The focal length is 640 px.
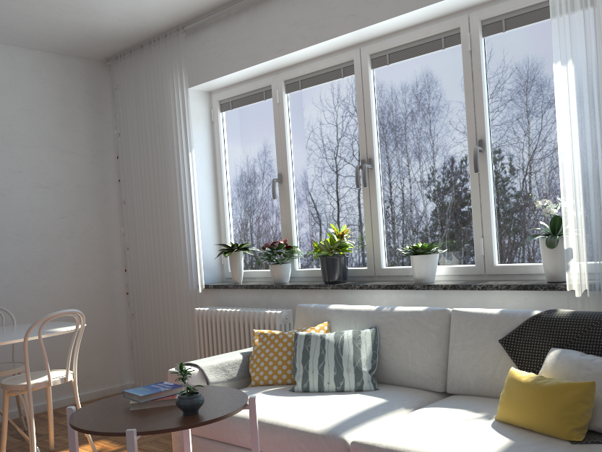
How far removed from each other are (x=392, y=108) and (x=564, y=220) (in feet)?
4.59

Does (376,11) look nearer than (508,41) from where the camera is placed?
No

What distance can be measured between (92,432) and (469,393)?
5.65ft

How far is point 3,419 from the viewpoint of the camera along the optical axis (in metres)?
3.73

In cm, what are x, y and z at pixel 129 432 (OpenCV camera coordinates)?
(-52, 62, 192)

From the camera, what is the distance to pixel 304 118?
177 inches

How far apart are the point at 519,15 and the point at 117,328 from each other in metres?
4.07

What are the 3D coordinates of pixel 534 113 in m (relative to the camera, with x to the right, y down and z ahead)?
(1.23, -0.59, 3.38)

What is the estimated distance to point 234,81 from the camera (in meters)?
4.84

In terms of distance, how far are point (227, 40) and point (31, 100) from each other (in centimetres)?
176

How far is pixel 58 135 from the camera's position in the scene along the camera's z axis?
5.34m

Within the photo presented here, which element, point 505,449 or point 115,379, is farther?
point 115,379

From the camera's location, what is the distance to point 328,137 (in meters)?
4.35

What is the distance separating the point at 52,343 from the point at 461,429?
12.5 ft

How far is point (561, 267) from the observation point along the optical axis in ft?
10.2

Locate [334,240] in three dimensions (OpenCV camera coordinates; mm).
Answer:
(216, 93, 4075)

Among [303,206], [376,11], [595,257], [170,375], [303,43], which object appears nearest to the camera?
[595,257]

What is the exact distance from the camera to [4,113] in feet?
16.5

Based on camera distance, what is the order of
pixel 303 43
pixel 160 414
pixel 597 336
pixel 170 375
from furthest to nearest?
pixel 303 43, pixel 170 375, pixel 597 336, pixel 160 414

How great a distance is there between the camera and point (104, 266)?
557 centimetres

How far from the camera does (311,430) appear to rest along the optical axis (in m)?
2.66

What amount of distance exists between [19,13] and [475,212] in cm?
334
